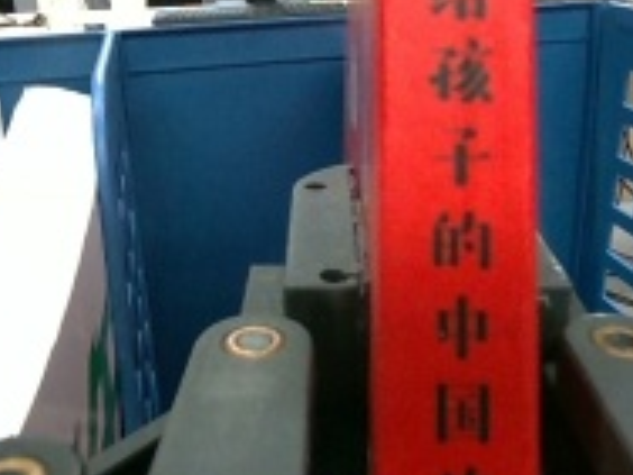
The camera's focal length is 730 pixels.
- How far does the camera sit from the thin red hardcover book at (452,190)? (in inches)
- Approx. 2.2 in
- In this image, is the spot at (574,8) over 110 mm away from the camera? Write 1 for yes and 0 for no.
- 1
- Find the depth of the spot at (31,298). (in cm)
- Approx. 9.9 cm
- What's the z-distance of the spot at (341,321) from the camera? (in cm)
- Approx. 8.0 cm
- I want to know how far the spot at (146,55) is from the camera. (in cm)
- Approx. 21.6 cm
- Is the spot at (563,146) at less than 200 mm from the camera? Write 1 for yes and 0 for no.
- 0
